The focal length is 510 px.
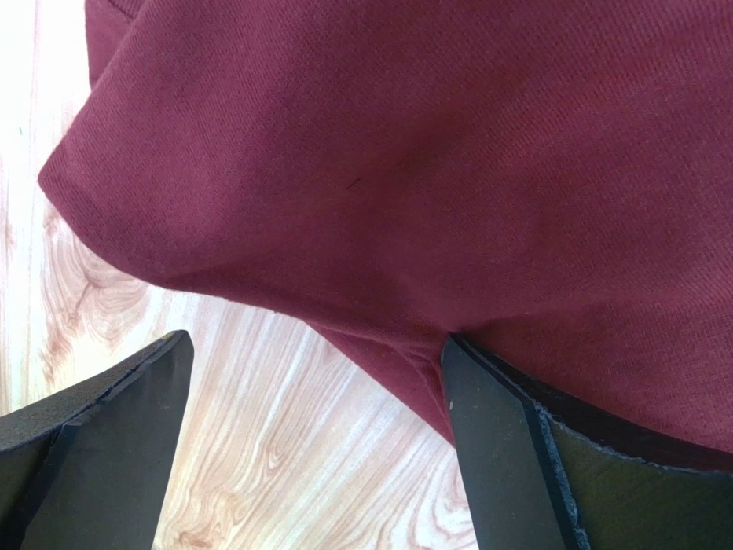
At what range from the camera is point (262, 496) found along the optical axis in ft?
0.757

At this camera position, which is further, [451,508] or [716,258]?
[451,508]

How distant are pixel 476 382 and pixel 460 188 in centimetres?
4.4

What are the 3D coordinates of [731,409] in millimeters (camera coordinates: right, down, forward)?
(78, 29, 115)

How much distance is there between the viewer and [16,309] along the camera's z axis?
0.796 feet

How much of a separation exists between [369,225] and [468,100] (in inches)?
1.52

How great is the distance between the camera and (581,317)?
122mm

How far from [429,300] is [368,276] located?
0.057ft

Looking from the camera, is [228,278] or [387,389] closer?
[228,278]

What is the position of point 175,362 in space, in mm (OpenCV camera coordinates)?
(-49, 23, 128)

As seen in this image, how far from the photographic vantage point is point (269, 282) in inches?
5.59

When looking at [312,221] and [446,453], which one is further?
[446,453]

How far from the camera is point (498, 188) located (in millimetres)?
114

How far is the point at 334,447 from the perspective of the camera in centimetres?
20.0

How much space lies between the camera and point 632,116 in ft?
0.327

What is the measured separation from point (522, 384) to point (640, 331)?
3.3 cm

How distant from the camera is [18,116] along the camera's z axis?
7.40 inches
